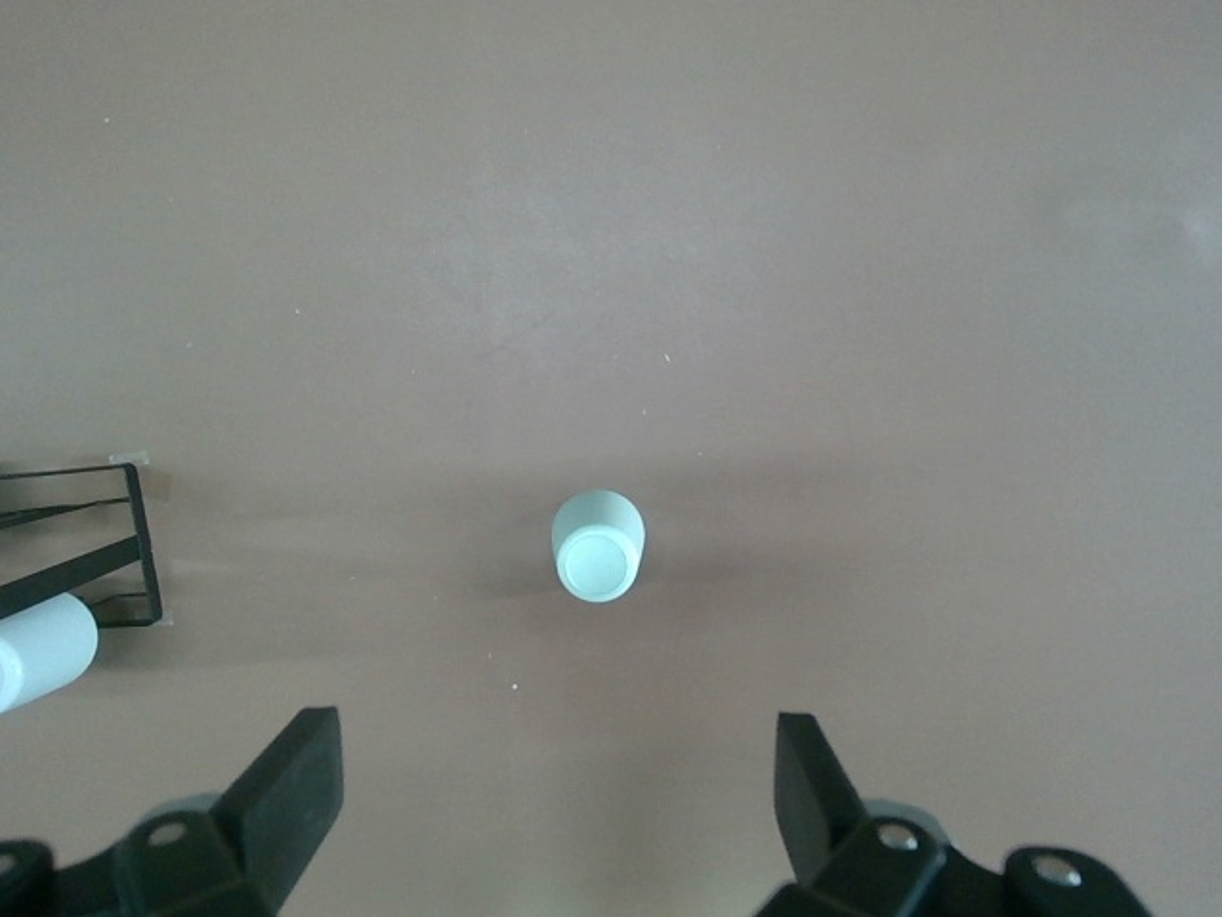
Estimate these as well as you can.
Prompt: What depth would a depth sensor at the camera report for the light blue cup @ <596, 526>?
Response: about 512 mm

Prompt: Compared to 130 mm, is the light blue cup @ <596, 526> wider? Reply YES or NO.
Response: NO

